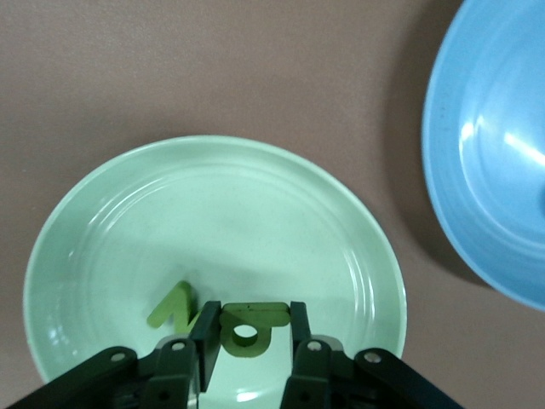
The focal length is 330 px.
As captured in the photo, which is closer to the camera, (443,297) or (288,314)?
(288,314)

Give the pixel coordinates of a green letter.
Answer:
(247,328)

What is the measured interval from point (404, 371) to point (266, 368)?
11.9 cm

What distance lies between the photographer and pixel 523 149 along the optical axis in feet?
0.557

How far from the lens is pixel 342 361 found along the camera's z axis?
116 mm

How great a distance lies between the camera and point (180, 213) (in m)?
0.179

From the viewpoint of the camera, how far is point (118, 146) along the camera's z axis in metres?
0.176

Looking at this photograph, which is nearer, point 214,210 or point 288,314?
point 288,314

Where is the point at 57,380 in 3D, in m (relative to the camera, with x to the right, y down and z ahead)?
(-0.065, 0.051, 0.097)

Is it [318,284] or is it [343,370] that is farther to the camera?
[318,284]

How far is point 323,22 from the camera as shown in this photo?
0.163m

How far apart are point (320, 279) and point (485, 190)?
100mm

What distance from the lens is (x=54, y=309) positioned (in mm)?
176

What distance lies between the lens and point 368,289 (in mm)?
182

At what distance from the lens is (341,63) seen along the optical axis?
167 mm

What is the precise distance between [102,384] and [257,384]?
0.422 ft

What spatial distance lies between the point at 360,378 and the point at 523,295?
114mm

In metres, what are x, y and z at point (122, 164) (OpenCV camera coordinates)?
(-0.070, -0.020, 0.151)
